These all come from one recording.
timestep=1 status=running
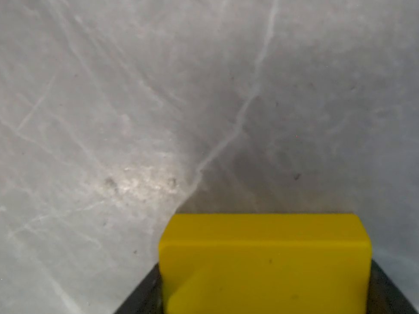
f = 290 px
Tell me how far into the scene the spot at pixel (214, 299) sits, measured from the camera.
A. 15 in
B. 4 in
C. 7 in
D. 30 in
B.
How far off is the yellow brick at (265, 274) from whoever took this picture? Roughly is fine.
3 in
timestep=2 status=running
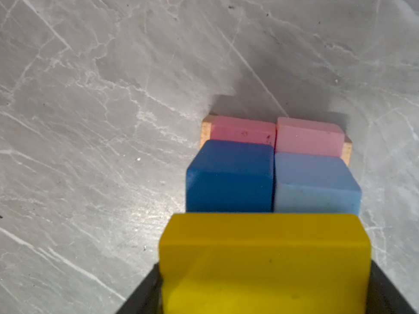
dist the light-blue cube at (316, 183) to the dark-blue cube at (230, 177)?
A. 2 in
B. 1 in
B.
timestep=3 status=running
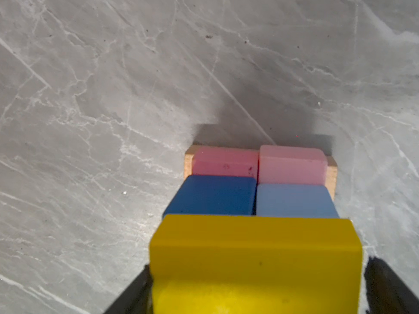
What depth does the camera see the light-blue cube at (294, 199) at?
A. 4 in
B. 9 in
A.
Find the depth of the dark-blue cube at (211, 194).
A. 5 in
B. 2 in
A.
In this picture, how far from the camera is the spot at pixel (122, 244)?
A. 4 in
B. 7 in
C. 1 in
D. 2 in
B.
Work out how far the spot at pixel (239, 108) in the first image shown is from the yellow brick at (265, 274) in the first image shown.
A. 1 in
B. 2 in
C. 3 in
B.
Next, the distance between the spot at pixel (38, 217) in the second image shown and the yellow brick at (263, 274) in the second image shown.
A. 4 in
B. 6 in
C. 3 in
B.
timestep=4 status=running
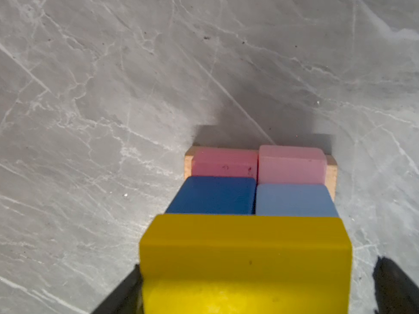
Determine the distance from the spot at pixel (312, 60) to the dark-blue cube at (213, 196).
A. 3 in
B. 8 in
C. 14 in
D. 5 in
A.
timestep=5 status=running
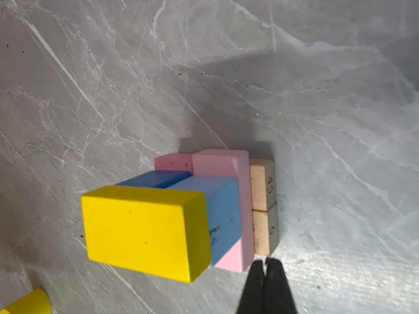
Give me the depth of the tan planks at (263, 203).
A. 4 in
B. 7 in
B.
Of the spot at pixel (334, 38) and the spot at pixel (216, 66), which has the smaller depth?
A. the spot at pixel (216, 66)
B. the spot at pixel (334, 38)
B.
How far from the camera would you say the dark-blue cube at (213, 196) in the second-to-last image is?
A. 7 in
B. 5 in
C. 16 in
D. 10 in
B.
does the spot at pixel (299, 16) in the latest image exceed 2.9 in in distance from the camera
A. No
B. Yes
B.
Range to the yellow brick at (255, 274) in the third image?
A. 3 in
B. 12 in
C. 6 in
A.
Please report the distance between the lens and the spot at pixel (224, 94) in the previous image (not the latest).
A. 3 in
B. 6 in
B.
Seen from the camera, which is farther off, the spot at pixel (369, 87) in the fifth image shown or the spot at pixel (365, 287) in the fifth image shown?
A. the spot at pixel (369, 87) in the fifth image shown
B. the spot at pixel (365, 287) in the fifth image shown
B.
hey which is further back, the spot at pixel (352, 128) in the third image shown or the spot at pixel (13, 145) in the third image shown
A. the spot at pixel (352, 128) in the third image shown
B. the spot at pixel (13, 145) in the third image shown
B.
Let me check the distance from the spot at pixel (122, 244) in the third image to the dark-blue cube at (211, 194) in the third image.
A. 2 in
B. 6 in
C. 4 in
C.
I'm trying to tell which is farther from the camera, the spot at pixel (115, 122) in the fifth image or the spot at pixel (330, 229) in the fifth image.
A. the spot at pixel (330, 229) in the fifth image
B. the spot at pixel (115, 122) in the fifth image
B.
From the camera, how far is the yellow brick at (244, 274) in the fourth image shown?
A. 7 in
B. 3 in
B.
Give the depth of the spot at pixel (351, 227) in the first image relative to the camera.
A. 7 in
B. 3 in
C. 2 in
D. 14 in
B.
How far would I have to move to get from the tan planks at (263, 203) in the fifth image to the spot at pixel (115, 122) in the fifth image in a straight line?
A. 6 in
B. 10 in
A.
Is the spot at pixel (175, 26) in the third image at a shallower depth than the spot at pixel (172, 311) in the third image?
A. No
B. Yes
A.
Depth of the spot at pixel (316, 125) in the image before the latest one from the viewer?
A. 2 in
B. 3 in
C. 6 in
C.
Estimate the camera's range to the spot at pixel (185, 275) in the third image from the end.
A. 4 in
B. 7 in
A.
